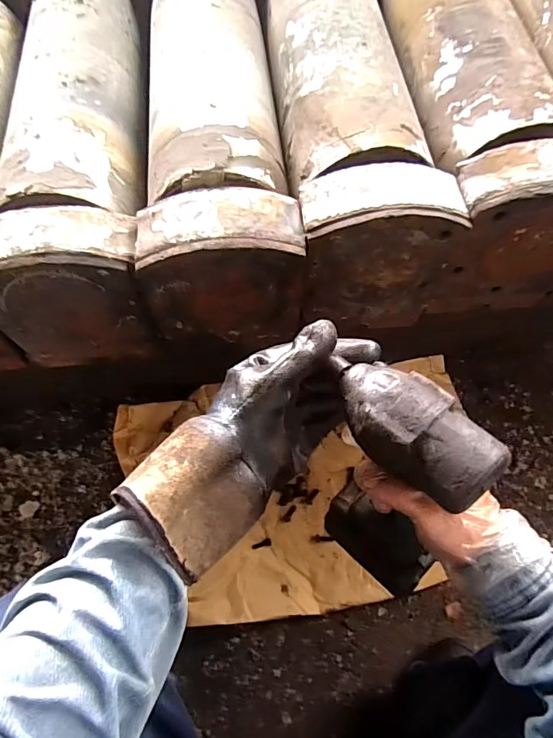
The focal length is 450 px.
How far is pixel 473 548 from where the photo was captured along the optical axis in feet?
1.02

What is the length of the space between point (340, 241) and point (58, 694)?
1.322ft

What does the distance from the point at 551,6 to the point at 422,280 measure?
16.38 inches

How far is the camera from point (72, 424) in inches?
33.99

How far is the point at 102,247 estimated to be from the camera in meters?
0.43

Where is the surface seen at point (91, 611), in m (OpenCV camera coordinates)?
(-0.109, 0.143, 0.248)

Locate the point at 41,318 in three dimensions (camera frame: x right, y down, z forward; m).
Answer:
(-0.250, -0.051, 0.477)

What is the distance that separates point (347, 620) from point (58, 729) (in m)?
0.57

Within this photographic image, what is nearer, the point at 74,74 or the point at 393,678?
the point at 74,74

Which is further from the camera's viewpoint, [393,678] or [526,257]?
[393,678]

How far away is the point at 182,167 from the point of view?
44.9 cm

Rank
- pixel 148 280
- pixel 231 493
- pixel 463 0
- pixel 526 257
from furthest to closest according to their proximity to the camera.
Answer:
1. pixel 463 0
2. pixel 526 257
3. pixel 148 280
4. pixel 231 493

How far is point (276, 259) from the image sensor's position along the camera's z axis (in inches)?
16.79

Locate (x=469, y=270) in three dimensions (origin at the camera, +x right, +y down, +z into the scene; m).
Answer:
(0.214, -0.106, 0.511)

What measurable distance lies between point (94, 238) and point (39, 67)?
10.67 inches

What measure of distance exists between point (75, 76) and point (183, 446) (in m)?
0.48

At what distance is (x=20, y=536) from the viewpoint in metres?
0.77

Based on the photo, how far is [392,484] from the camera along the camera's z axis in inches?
13.18

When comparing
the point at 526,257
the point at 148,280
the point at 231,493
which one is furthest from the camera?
the point at 526,257

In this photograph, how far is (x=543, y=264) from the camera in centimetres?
51.5

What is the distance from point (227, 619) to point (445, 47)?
814 millimetres

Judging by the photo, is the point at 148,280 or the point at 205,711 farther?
the point at 205,711

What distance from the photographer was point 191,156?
45.4cm
